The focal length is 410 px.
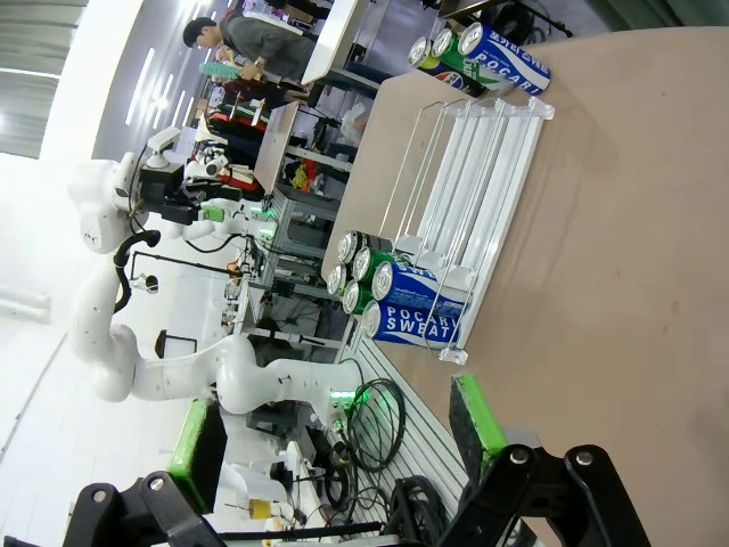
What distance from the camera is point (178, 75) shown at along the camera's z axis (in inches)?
183.48

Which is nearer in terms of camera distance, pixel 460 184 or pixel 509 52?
pixel 509 52

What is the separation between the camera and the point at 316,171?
4535 millimetres

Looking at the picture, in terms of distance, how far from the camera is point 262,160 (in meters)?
2.965

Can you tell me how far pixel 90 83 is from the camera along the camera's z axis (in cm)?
348.6

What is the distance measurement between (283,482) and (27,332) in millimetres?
3654

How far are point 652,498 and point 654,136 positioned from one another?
364 millimetres

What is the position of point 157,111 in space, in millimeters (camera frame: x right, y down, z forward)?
(-2753, -2275, 4682)

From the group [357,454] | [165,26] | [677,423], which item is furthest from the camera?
[165,26]

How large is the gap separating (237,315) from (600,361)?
2.651 meters

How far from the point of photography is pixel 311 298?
130.57 inches

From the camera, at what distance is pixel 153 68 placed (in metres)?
4.303

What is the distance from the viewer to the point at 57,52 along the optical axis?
3.268 m

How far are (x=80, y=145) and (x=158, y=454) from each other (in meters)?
3.283

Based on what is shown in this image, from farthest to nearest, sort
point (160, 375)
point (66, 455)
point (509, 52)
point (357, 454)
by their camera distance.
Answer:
point (66, 455) → point (357, 454) → point (160, 375) → point (509, 52)

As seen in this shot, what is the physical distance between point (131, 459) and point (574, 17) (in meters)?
3.821

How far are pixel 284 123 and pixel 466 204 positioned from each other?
2.333 m

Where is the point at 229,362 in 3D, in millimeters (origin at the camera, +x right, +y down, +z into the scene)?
(-333, 196, 964)

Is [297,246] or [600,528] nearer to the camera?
[600,528]

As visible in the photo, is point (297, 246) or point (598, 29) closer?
point (598, 29)

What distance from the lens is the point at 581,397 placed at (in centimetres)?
38.5

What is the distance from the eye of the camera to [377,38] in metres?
4.144

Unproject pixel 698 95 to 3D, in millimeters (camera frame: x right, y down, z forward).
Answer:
(343, -193, 292)
